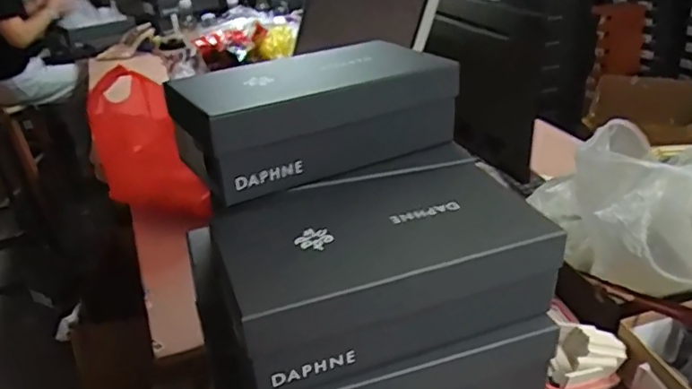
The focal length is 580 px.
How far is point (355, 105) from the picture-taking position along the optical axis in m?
0.616

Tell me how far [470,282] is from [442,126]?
24.6 centimetres

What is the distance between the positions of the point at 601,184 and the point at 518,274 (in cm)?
24.0

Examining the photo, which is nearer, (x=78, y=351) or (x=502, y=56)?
(x=502, y=56)

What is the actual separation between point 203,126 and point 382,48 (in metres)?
0.257

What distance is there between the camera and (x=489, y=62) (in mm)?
1030

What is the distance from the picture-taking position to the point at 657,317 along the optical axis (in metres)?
0.687

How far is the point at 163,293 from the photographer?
0.929 m

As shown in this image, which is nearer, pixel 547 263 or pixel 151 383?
pixel 547 263

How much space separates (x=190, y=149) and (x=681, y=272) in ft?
1.968

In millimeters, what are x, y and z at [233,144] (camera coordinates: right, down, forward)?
(-105, -47, 541)

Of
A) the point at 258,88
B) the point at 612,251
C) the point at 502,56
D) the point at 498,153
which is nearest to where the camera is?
the point at 258,88

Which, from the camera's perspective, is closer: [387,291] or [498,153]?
[387,291]

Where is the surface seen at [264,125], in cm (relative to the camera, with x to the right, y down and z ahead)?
(-7.8, -6.6, 55.5)

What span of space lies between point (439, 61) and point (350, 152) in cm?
16.3

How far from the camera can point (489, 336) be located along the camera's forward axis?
55.1 centimetres

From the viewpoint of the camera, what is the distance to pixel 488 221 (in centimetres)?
58.9

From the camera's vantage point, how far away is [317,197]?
62.3cm

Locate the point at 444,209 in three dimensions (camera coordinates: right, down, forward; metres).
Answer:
(0.097, 0.015, 0.570)

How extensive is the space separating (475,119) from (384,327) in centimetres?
68.4

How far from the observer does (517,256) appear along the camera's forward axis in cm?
51.5

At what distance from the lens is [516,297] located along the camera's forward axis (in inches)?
21.24

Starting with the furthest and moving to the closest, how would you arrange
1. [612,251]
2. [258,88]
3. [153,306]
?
[153,306]
[612,251]
[258,88]
